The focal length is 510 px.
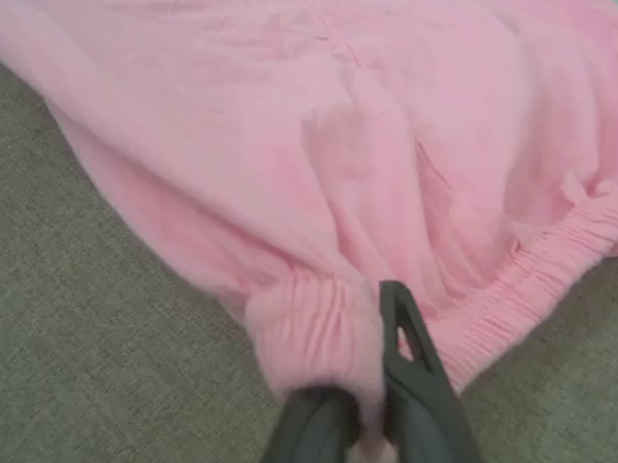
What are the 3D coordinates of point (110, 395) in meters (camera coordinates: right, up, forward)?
(-0.061, -0.051, 0.165)

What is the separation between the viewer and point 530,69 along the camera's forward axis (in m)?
0.221

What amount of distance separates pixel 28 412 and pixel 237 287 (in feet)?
0.239

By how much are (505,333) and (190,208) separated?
11.3cm

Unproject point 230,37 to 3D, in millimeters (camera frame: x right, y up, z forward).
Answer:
(-38, 95, 255)

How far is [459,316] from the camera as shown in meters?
0.163

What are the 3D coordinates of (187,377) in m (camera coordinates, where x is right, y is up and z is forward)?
(-0.038, -0.046, 0.166)

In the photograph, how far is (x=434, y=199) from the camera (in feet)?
0.631

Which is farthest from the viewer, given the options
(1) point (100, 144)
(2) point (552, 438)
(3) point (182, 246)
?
(1) point (100, 144)

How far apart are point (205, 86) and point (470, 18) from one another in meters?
0.139

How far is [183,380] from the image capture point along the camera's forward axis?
0.166 metres

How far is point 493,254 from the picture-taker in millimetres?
175

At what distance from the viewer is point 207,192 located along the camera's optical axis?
0.565ft

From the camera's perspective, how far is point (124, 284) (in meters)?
0.187

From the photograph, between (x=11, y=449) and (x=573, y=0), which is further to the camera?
(x=573, y=0)

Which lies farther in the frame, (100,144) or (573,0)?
(573,0)

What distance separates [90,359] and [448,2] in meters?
0.241

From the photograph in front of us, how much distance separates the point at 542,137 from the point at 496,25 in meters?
0.076

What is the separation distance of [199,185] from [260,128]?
4.7cm

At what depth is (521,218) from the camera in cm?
18.5

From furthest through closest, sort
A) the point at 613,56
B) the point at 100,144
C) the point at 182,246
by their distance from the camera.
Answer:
the point at 613,56 > the point at 100,144 > the point at 182,246

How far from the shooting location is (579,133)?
205 millimetres

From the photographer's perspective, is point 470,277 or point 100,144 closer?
point 470,277
